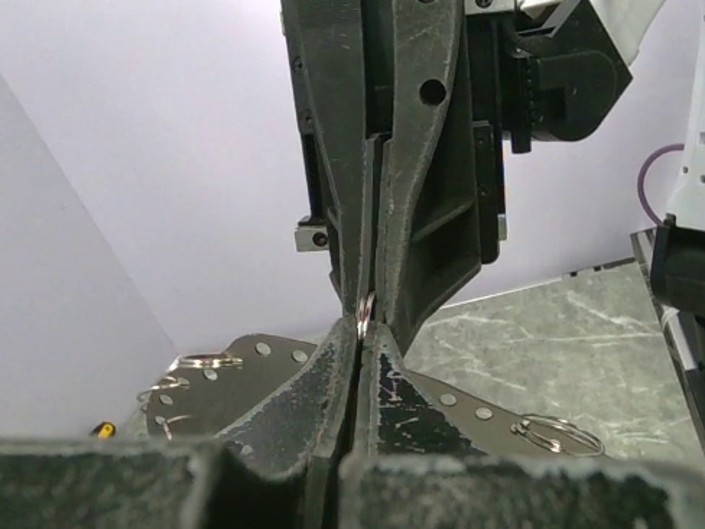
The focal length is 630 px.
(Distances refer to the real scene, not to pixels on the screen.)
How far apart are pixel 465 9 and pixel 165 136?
70.7 centimetres

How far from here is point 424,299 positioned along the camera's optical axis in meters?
0.192

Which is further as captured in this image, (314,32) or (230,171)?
(230,171)

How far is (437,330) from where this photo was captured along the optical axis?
767 mm

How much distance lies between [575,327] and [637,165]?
0.222 m

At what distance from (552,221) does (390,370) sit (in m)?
0.719

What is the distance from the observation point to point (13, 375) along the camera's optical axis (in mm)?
765

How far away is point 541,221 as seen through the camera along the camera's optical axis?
78.2cm

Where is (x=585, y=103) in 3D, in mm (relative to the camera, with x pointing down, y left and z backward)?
(-81, -117, -304)

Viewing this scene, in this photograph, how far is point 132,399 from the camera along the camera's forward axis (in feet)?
3.020

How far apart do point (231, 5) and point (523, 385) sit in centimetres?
54.3

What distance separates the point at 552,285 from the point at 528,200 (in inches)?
4.41

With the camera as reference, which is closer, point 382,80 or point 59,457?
point 59,457

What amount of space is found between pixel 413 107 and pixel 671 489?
6.43 inches

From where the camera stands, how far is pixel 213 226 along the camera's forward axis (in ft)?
2.936

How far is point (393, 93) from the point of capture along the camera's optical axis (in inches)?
7.33

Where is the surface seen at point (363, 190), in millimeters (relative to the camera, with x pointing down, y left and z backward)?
(-21, -3, -176)

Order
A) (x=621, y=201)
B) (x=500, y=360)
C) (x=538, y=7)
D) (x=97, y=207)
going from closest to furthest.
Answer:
1. (x=538, y=7)
2. (x=500, y=360)
3. (x=621, y=201)
4. (x=97, y=207)

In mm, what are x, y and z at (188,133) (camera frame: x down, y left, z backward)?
(-172, 215, -835)

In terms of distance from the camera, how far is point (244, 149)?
82.7 cm

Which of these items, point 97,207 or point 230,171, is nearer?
point 230,171

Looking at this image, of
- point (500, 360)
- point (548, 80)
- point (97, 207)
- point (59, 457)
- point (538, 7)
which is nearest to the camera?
point (59, 457)

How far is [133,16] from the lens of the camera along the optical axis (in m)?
0.774
